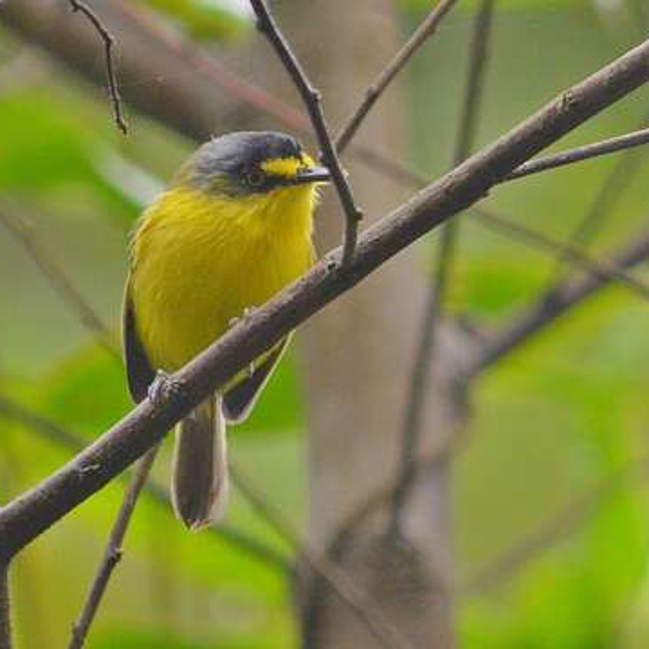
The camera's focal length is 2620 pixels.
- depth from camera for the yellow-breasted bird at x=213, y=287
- 53.7 cm.
